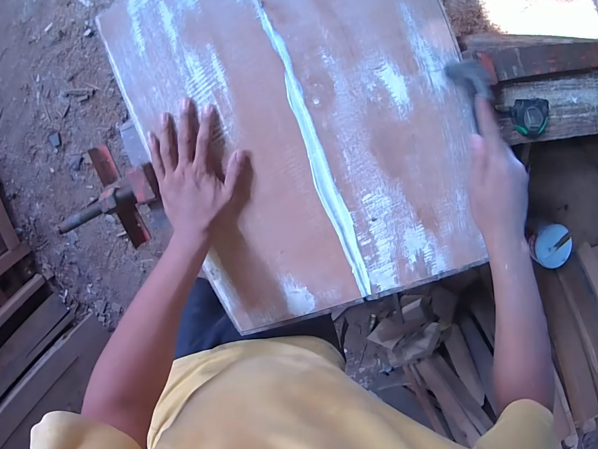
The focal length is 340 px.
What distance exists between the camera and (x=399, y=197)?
1.565 ft

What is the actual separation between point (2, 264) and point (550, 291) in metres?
2.553

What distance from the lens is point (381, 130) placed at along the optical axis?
0.445 metres

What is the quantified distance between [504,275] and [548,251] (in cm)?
103.1

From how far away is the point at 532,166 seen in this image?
1107 mm

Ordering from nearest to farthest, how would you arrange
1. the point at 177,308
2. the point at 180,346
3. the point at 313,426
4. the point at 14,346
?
the point at 313,426 → the point at 177,308 → the point at 180,346 → the point at 14,346

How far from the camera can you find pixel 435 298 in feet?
4.477

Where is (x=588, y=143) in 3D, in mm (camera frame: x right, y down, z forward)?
(1366, -423, 1137)

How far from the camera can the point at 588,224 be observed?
48.99 inches

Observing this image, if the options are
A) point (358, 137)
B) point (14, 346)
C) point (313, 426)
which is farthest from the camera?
point (14, 346)

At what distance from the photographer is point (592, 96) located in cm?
45.1

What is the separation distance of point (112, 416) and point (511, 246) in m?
0.475

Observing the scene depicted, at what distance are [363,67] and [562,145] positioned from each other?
1.280m

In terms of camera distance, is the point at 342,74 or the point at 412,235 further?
the point at 412,235

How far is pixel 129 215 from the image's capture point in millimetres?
541

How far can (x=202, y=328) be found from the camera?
63.5 cm

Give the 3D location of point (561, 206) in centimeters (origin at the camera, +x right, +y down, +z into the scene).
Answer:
(116.9, -10.7, 117.8)

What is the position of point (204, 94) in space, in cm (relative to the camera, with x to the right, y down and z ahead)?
(-13.1, -18.3, 43.6)

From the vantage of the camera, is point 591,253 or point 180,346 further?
point 591,253

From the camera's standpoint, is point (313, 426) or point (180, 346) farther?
point (180, 346)

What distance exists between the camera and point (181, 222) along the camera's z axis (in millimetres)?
452

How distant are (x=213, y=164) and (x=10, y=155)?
1.391 metres

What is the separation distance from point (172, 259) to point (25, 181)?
4.509 feet
